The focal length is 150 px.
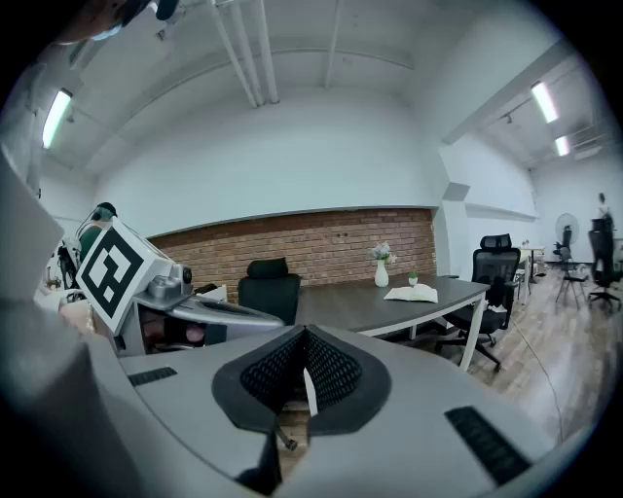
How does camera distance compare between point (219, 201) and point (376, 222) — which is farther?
point (376, 222)

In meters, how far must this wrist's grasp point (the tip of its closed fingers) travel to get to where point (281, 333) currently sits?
0.017

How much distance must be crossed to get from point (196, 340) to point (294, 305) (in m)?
0.939

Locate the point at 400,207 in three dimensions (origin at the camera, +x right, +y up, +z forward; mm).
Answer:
(896, 437, 1263)

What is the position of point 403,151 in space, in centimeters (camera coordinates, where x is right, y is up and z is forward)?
(100.0, 106.9, 120.8)

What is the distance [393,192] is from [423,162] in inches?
24.95

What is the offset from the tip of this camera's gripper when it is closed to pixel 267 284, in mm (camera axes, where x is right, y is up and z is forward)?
(-303, -188, 956)

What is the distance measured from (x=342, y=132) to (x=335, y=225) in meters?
0.932

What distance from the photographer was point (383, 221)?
133.2 centimetres

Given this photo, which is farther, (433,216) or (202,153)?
(433,216)

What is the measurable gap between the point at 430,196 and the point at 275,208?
5.107 ft

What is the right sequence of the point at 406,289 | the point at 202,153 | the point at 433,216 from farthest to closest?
1. the point at 433,216
2. the point at 202,153
3. the point at 406,289

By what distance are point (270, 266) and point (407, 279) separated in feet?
3.706

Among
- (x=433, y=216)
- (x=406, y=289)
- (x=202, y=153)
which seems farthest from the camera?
(x=433, y=216)

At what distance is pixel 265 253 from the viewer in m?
1.291

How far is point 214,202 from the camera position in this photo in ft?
3.769

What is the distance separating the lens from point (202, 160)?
1.138 metres

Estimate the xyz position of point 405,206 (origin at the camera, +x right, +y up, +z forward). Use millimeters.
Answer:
(932, 441, 1231)

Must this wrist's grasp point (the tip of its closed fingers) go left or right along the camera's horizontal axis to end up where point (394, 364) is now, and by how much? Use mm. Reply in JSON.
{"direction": "right", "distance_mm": 47}

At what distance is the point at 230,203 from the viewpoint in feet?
3.785

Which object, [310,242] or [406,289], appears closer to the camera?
[406,289]

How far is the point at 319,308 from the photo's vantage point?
76.2 cm

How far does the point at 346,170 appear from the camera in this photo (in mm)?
1183

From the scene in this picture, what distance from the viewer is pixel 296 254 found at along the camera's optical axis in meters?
1.301

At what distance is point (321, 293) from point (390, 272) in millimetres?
770

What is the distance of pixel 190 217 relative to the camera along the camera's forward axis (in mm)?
1140

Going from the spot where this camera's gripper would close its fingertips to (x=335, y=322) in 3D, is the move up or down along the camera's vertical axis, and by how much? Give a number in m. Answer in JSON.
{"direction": "down", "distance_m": 0.247}
